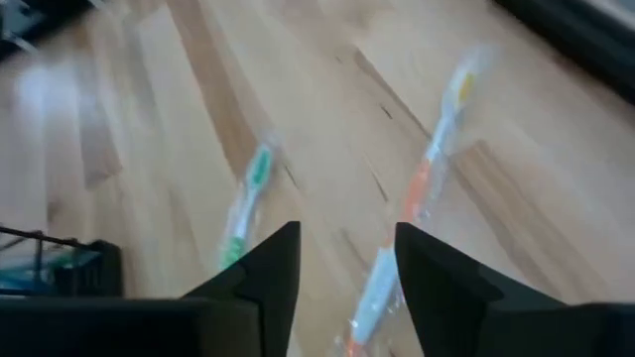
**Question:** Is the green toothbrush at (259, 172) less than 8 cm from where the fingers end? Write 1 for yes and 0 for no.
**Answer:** 0

